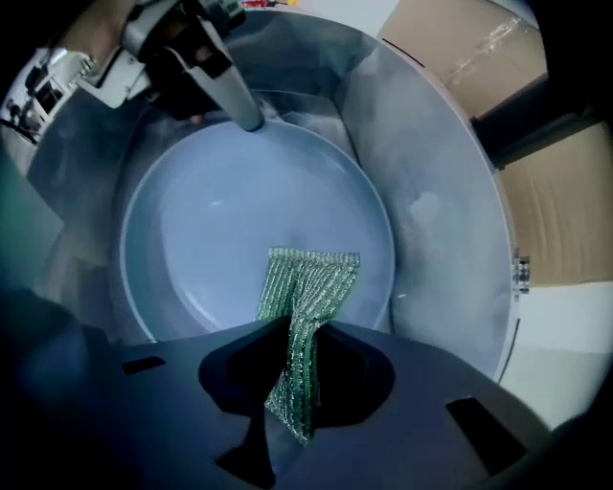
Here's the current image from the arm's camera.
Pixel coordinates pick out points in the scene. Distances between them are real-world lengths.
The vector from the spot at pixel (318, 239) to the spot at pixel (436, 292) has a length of 4.9 in.
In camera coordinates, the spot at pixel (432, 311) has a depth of 4.1 in.
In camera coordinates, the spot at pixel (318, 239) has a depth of 5.9 in.
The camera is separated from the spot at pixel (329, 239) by 5.9 in.
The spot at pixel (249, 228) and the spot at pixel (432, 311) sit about 7.8 in from each other.
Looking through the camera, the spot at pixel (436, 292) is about 3.9 in away.
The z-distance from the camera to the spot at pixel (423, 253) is 4.4 in.
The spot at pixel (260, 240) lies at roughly 5.6 in from the camera.
